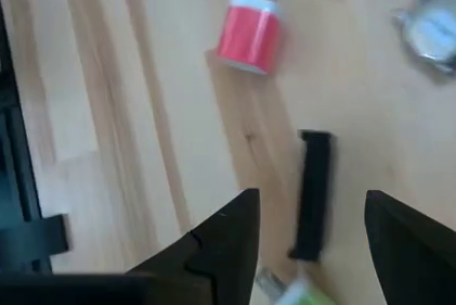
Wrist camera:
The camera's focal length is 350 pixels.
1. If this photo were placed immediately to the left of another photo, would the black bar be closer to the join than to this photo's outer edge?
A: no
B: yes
B
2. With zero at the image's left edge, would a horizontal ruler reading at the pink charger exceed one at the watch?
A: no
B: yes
A
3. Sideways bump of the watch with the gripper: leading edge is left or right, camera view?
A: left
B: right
B
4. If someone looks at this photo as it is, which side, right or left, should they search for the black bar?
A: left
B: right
B
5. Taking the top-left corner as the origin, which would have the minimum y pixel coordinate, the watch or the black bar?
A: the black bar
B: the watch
B
